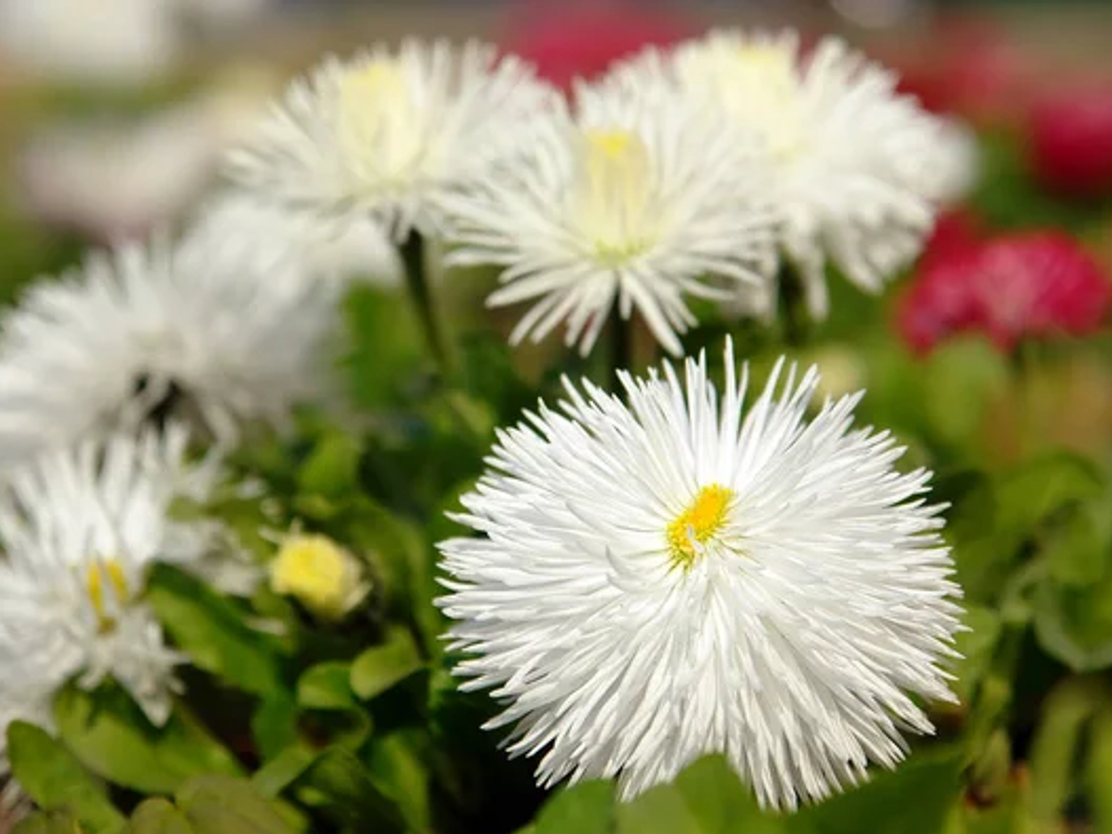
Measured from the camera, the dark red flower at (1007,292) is 38.2 cm away.
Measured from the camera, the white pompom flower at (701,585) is 20.5 cm away.
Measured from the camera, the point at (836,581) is 20.3 cm away.
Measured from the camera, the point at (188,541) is 26.7 cm away.
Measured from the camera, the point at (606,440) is 21.0 cm away.
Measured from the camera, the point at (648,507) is 21.0 cm away.
